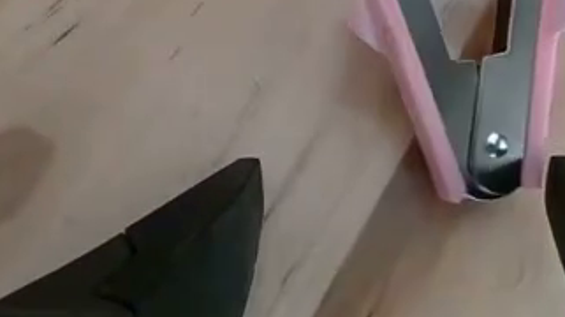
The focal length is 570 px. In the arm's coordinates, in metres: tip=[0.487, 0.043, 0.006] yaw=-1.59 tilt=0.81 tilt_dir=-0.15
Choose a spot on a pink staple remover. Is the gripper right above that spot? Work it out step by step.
Pink staple remover: pixel (479, 66)
Spot straight below the gripper: (399, 191)
Error right in the image ≈ 0.014 m
Error up in the image ≈ 0.022 m
Image right, in the arm's axes = (cos(yaw), sin(yaw)) = (cos(-1.59), sin(-1.59)) = (-0.019, -1.000)
Image up, in the arm's axes = (-sin(yaw), cos(yaw)) = (1.000, -0.019)
Move = error right × image right + error up × image up = 0.014 × (-0.019, -1.000) + 0.022 × (1.000, -0.019) = (0.022, -0.014) m
New position = tip + move = (0.487, 0.043) + (0.022, -0.014) = (0.509, 0.029) m
Length of the move = √(0.022² + (-0.014)²) = 0.026 m
Lined up (within 0.02 m)? 0.026 ≥ 0.02, so no
